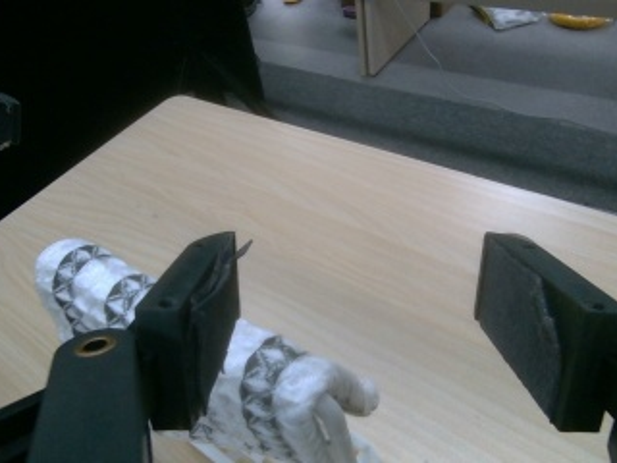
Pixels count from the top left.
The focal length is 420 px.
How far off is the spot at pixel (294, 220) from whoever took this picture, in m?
0.444 meters.
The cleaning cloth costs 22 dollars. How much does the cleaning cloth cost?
22 dollars
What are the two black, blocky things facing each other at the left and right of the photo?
They are the jaws of the gripper.
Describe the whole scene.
A light wood-grain table fills most of the view, with a crumpled white item with dark patterned bands lying on it at the lower left. Two black gripper jaws are open on either side of the photo. Behind the table there is a grey floor area with a wooden panel and a few small items, and a very dark area at the upper left.
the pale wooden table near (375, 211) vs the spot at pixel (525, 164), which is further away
The spot at pixel (525, 164).
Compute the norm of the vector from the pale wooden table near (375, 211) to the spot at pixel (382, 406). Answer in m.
0.197 meters.
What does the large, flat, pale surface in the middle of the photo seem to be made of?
It seems to be made of wood or a wood-look laminate.
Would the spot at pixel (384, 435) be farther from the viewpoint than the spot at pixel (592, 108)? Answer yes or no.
No.
